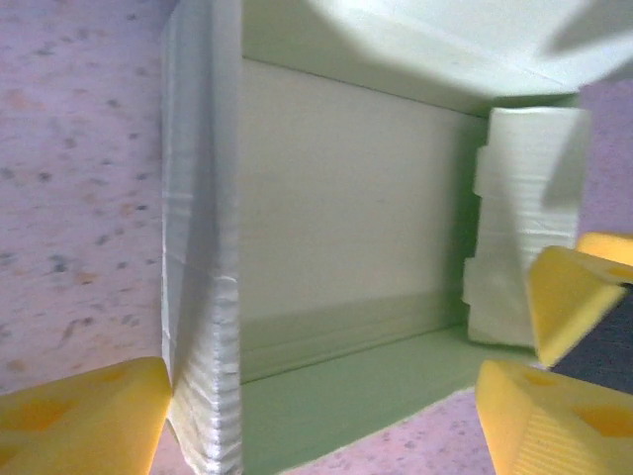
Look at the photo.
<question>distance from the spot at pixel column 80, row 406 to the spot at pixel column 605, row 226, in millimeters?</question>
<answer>344 mm</answer>
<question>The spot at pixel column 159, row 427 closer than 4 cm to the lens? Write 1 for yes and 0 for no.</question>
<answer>0</answer>
